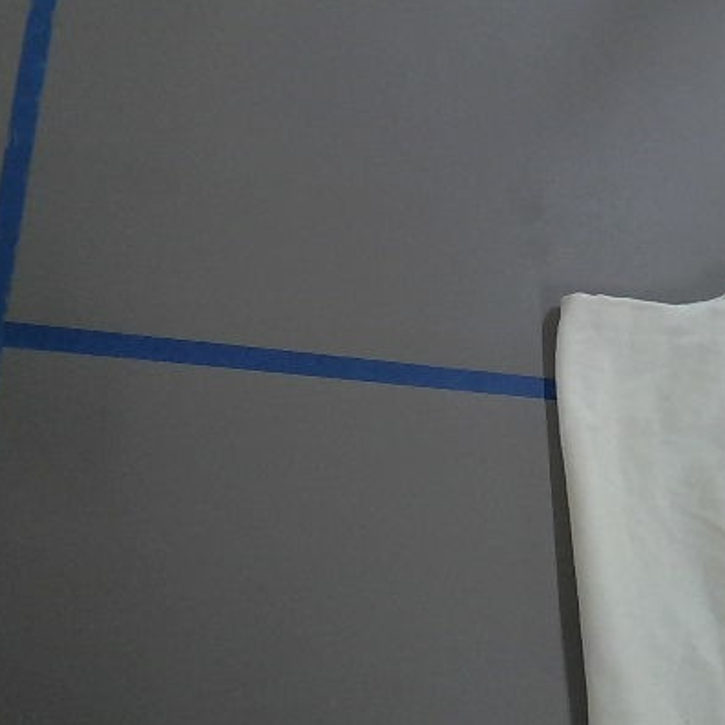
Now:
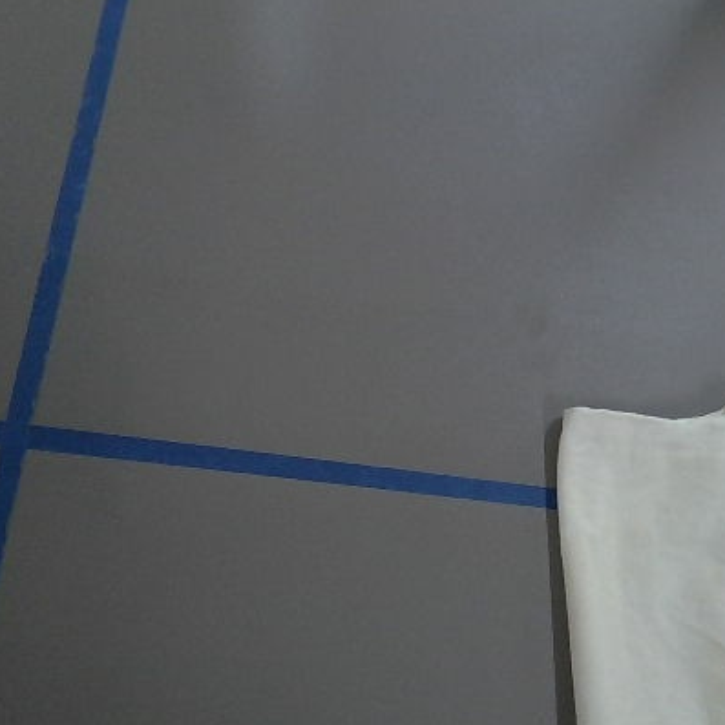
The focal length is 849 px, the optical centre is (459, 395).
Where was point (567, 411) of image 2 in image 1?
[565, 298]
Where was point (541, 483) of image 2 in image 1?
[539, 373]
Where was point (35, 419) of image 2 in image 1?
[8, 315]
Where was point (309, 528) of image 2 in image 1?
[302, 423]
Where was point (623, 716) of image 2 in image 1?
[626, 603]
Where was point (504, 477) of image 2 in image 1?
[501, 367]
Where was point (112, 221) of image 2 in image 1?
[76, 104]
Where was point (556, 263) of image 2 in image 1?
[550, 144]
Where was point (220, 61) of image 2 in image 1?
out of view
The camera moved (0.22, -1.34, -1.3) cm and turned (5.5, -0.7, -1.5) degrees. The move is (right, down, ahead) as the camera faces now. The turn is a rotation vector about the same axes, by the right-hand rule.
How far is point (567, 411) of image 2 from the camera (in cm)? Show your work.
Same point in image 1: (565, 298)
Lens distortion: small
With the camera's turn undone = (565, 298) rotated by (-5.5, 0.7, 1.5) degrees = (576, 383)
Disparity in y = 383 − 411 = -28 px
Pixels from centre = 383 − 395 = -12 px
Depth = (focal length × move down − pixels from centre × move ahead) / disparity = (849 × (-1.34) − (-12) × (-1.3)) / (-28) = (-1137.66 − 15.6) / (-28) = -1153.26 / (-28) = 41.2 cm
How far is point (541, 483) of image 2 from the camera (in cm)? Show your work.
Same point in image 1: (539, 373)
Lens distortion: small
With the camera's turn undone = (539, 373) rotated by (-5.5, 0.7, 1.5) degrees = (549, 457)
Disparity in y = 457 − 483 = -26 px
Pixels from centre = 457 − 395 = 62 px
Depth = (focal length × move down − pixels from centre × move ahead) / disparity = (849 × (-1.34) − 62 × (-1.3)) / (-26) = (-1137.66 − (-80.6)) / (-26) = -1057.06 / (-26) = 40.7 cm
